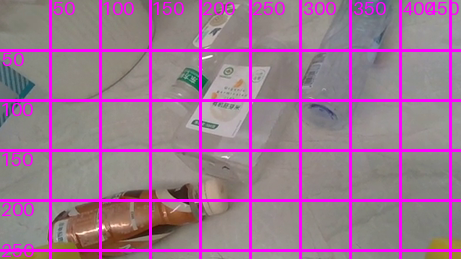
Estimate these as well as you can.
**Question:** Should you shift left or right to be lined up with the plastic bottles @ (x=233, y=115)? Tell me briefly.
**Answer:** Easy: left.

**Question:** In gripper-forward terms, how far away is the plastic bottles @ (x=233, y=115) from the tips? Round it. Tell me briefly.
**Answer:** Roughly 23 centimeters ahead of the tips.

